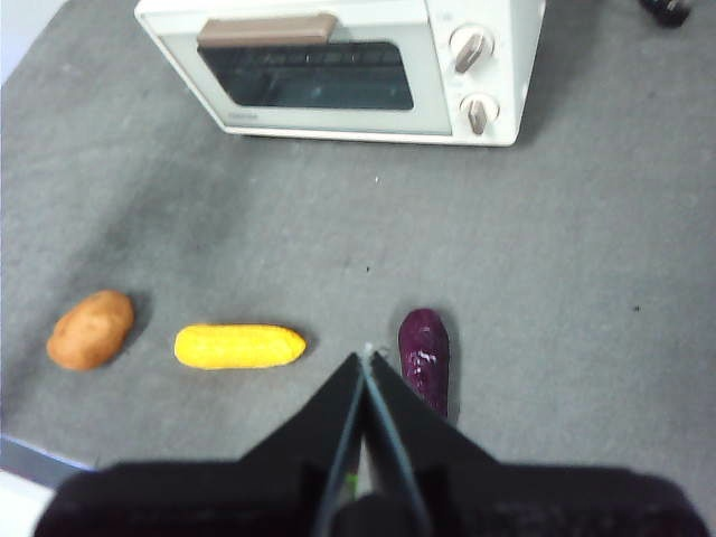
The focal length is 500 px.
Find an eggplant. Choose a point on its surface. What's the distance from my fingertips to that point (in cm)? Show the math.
Where the fingertips would meet: pixel (366, 364), depth ≈ 13.4 cm
Eggplant: pixel (425, 351), depth ≈ 42.3 cm
Ahead = object depth − fingertip depth = 42.3 − 13.4 = 28.9 cm
Right of the fingertips ≈ 4.9 cm
Down from the fingertips ≈ 4.5 cm
Distance = √(ahead² + right² + down²) = √(28.9² + 4.9² + 4.5²) = 29.7 cm
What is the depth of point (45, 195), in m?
0.715
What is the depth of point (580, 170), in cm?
50.8
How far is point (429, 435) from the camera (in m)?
0.088
